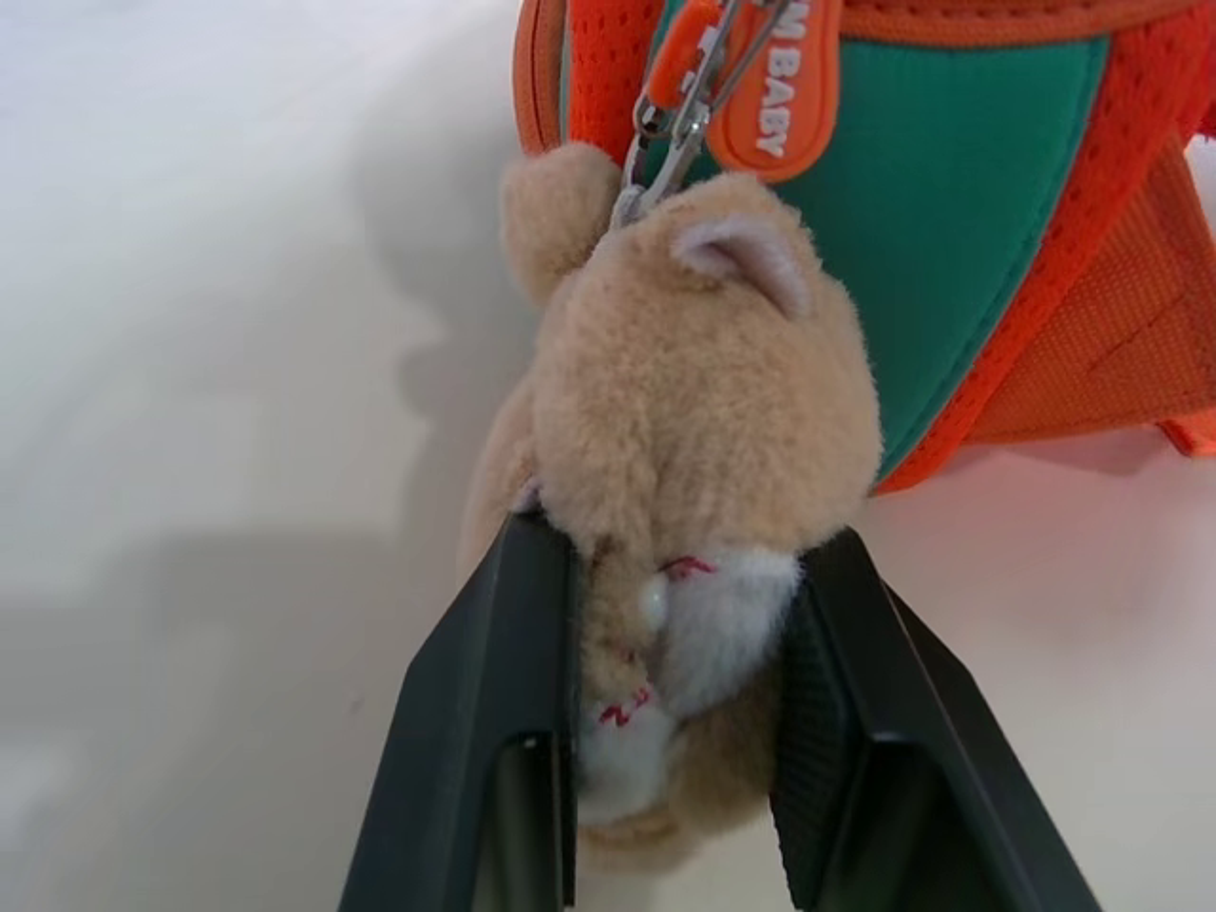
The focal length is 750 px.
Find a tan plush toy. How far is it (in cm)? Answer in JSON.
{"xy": [686, 426], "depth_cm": 7.1}
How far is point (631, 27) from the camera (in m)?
0.102
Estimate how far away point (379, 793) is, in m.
0.059
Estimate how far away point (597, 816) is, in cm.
7.7
